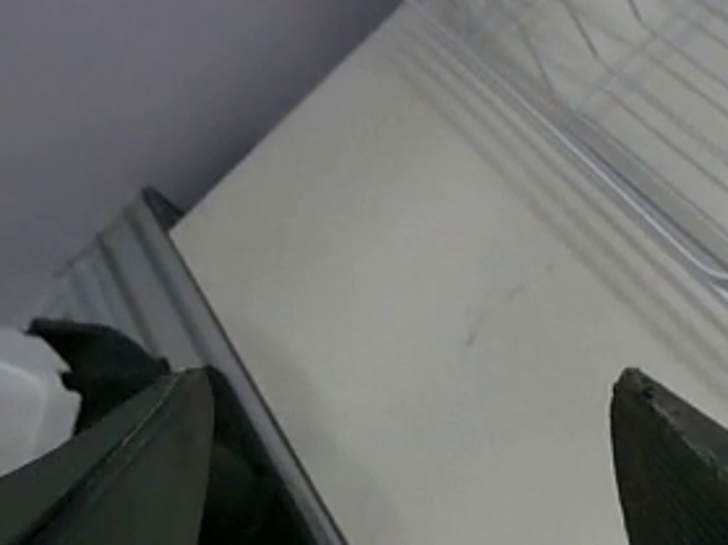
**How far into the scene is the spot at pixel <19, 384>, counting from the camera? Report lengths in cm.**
~43.6 centimeters

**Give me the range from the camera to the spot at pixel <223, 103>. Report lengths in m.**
~0.754 meters

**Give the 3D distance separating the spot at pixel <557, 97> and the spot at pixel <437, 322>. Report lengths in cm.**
~15.1 centimeters

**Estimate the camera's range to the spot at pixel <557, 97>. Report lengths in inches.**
~23.3 inches

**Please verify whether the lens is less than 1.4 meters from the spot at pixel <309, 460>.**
yes

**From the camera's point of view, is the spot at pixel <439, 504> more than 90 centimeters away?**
no

